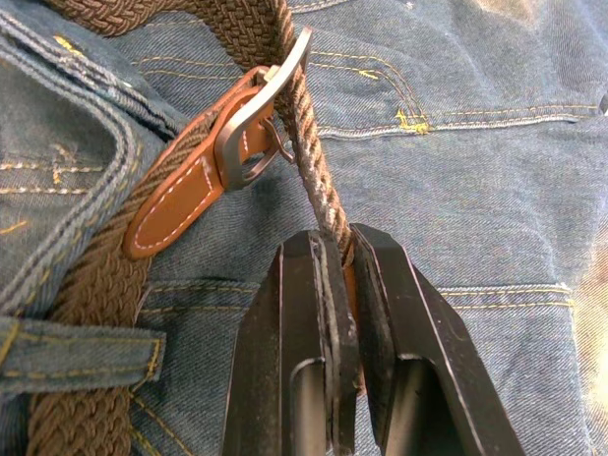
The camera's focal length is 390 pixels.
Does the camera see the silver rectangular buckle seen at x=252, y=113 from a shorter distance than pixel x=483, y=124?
Yes.
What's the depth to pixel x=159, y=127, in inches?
4.3
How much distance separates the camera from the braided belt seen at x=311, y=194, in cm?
9.3
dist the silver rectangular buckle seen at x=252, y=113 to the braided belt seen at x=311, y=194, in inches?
0.9
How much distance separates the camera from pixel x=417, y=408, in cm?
6.2
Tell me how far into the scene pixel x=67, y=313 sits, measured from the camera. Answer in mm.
75
